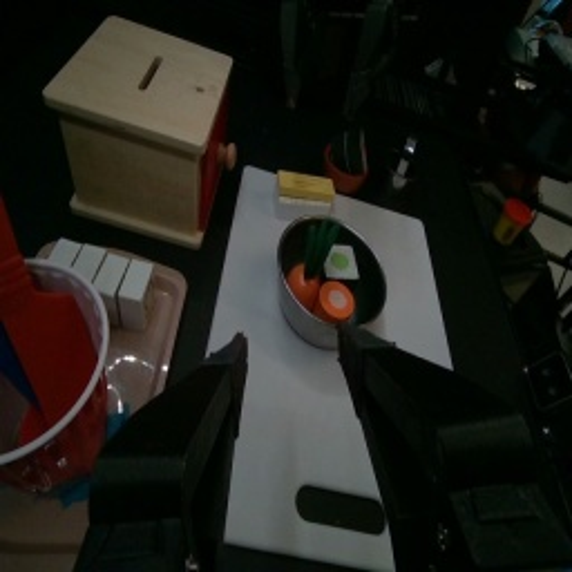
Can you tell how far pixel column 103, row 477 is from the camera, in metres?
Its depth is about 0.069 metres.
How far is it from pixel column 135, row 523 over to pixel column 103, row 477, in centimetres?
Approximately 0.9 centimetres.
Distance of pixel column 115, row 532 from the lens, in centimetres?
6.8 centimetres or so.
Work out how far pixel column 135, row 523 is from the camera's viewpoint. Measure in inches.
Roughly 2.7 inches.
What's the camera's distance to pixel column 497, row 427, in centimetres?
Looks like 7.4 centimetres.
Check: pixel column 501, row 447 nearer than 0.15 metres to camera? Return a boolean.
True
